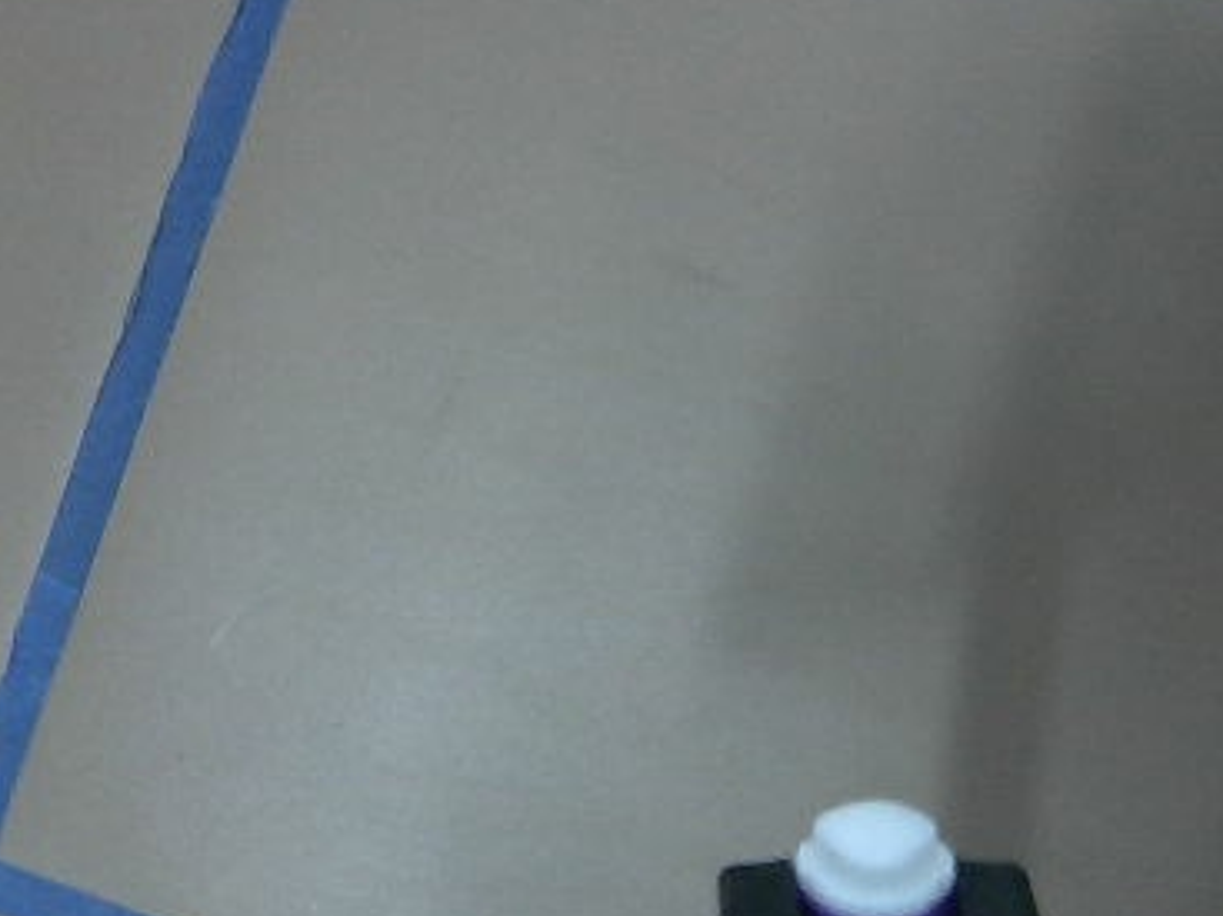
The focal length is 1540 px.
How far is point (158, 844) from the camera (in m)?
0.294
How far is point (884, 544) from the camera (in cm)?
28.7
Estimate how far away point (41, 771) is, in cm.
29.6
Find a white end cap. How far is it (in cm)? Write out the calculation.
Location: (871, 861)
Edge pixels: (794, 861), (954, 861)
Span in pixels = 954 - 794 = 160 px
Real span ≈ 1.6 cm
Distance from the camera = focal length * real span / span in pixels = 1540 * 1.6 / 160 = 15.4 cm
